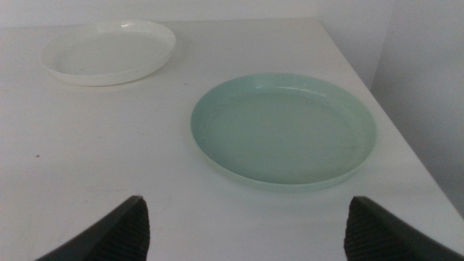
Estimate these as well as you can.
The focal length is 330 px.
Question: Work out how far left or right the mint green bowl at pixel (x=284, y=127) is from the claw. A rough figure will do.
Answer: right: 2 inches

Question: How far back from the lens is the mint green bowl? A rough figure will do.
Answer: 14 inches

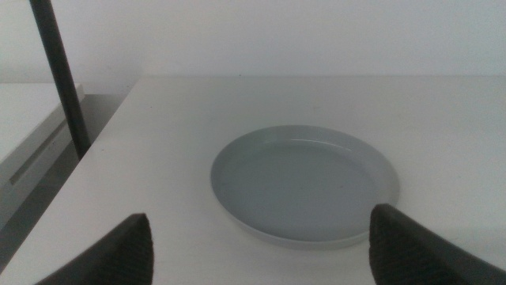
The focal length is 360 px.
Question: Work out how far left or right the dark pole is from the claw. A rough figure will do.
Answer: left: 8 inches

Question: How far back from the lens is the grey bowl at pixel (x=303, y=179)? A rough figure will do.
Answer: 15 inches

